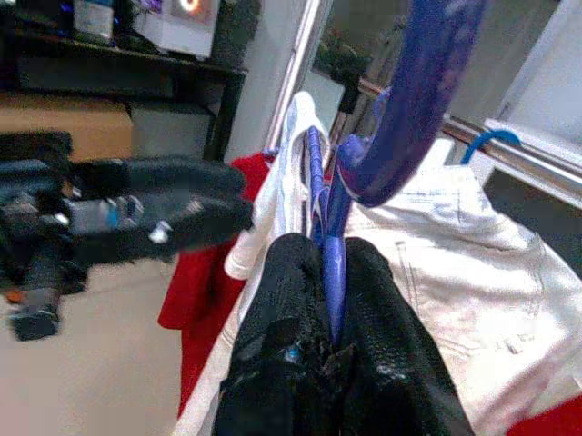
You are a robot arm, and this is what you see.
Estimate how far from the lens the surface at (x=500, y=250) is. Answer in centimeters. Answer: That's 36.5 centimeters.
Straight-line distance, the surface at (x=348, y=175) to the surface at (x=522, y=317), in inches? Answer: Best guess: 15.7 inches.
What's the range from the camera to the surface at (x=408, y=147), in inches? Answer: It's about 2.3 inches away.
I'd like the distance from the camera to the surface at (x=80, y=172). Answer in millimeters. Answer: Maybe 164 millimeters.
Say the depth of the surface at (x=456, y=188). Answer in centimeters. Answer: 34.6 centimeters.
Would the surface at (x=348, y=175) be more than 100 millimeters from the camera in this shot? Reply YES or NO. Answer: NO
